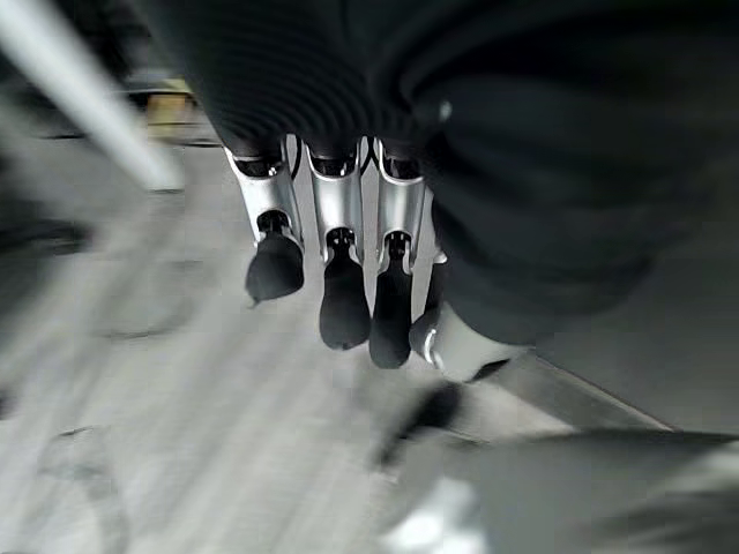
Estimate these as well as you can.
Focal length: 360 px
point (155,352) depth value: 59.5 centimeters.
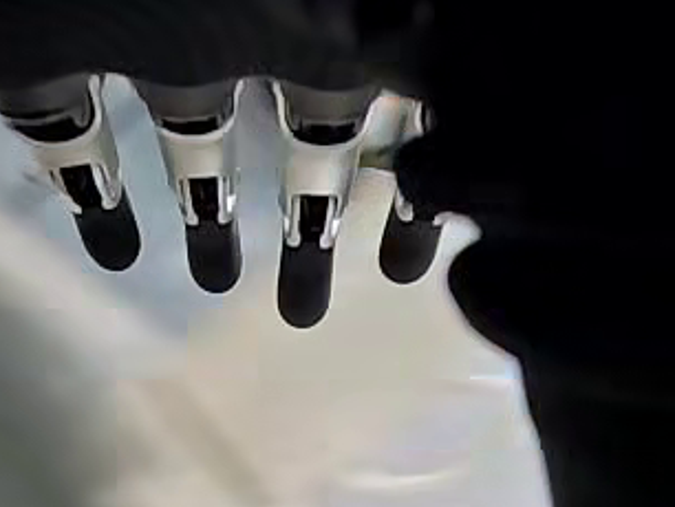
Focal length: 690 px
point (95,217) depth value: 15.9 centimeters.
